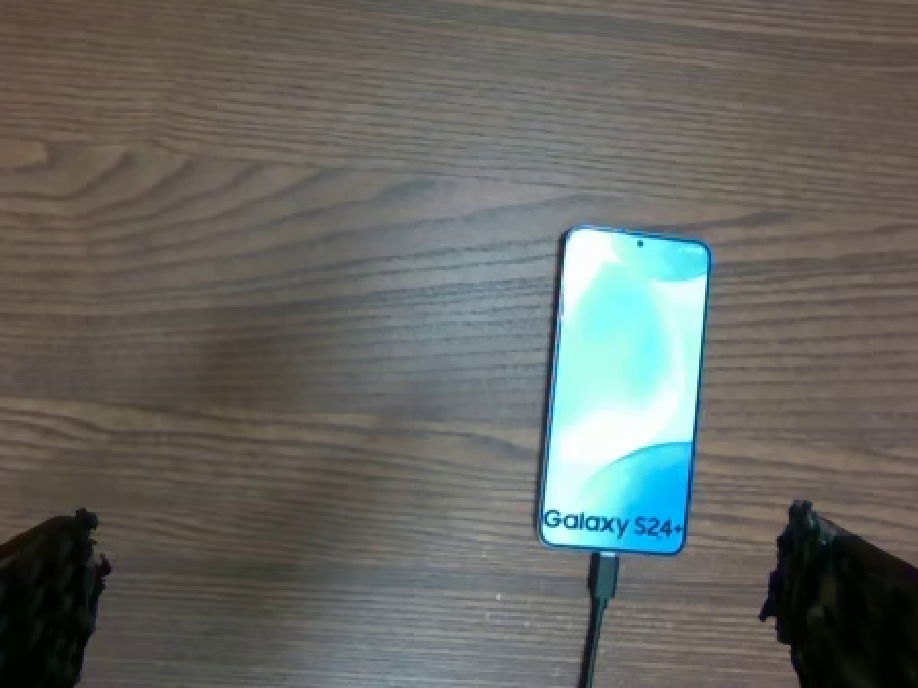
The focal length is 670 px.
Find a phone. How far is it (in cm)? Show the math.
Pixel: (634, 277)
Endpoints: (609, 549), (638, 233)
Span in the image = √((638 − 609)² + (549 − 233)²) = 317 px
True span ≈ 15.6 cm
Depth = focal length × true span ÷ span in the image = 670 × 15.6 ÷ 317 = 33.0 cm
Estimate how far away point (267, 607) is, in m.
0.318
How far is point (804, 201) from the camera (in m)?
0.346
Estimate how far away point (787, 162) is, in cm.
34.6
